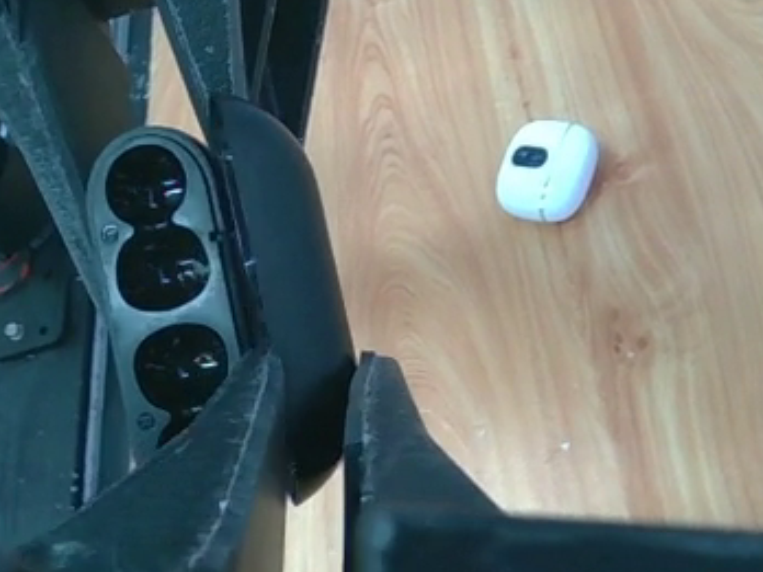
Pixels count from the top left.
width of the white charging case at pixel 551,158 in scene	1.7 inches
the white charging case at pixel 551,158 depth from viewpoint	18.3 inches
